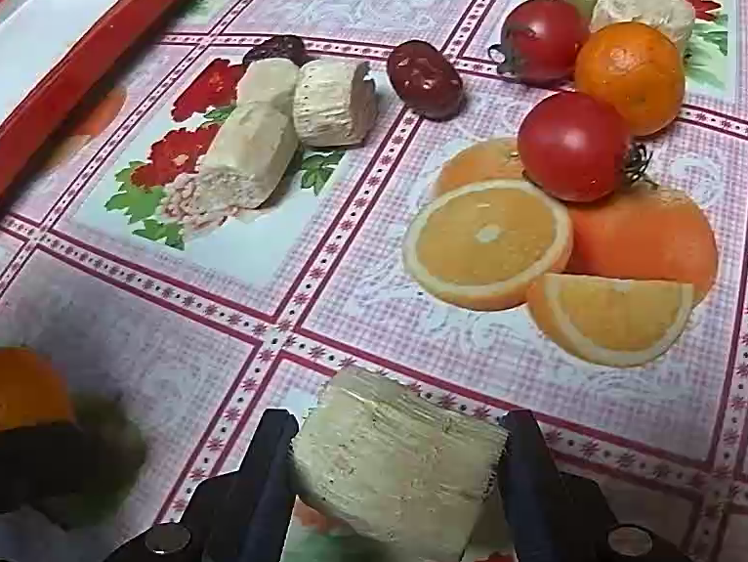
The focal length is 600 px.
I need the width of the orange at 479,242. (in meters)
0.048 m wide.

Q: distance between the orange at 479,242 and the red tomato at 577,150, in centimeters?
roughly 3.9 cm

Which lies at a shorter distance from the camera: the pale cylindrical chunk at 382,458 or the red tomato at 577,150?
It looks like the pale cylindrical chunk is nearer.

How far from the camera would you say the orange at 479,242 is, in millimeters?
Depth: 171 mm.

